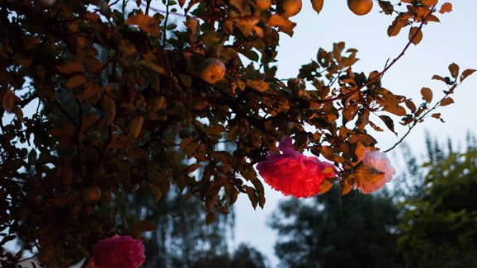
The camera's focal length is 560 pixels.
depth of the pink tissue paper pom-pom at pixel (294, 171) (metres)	1.3
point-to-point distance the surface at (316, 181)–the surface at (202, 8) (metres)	0.6
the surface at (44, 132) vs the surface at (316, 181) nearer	surface at (316, 181)
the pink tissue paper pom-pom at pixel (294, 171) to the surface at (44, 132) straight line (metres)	0.8
